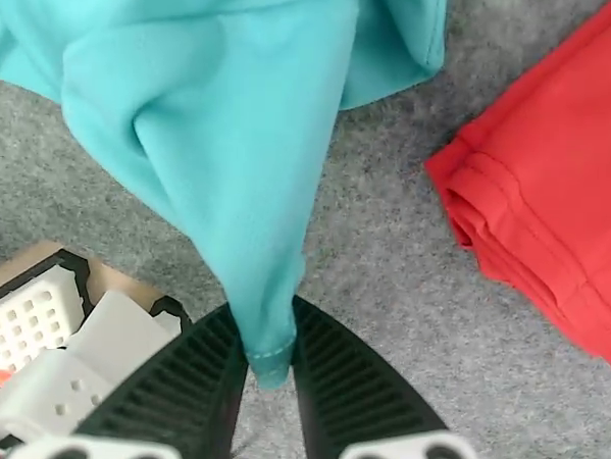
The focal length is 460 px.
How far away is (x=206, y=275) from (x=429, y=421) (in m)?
0.161

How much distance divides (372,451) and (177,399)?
0.039 meters

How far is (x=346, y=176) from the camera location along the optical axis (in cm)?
20.7

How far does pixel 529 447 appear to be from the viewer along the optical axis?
0.924 ft

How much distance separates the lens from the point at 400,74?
183 mm

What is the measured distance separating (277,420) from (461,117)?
0.637ft

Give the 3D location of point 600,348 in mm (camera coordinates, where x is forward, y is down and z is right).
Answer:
(218, 56, 140)

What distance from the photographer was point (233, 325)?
115mm

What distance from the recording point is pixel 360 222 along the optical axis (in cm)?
21.7

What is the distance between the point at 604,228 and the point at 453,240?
6.1 centimetres

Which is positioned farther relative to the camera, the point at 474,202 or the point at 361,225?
the point at 361,225

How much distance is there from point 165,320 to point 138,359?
0.129ft

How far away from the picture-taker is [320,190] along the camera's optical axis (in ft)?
0.690

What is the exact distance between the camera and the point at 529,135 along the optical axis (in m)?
0.167

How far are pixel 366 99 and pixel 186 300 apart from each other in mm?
131

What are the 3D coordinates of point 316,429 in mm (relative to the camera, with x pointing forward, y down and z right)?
(88, 38, 2)

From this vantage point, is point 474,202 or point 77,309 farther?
point 77,309

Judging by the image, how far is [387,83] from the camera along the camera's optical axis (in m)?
0.184

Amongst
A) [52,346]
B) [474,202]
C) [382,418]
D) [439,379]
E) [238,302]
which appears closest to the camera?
[382,418]

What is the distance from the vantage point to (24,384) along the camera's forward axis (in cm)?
17.5

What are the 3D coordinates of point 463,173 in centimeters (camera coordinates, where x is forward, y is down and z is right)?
(17.3, -2.1, 5.9)

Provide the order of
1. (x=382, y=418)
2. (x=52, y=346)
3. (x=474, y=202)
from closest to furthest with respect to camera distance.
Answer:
(x=382, y=418) → (x=474, y=202) → (x=52, y=346)
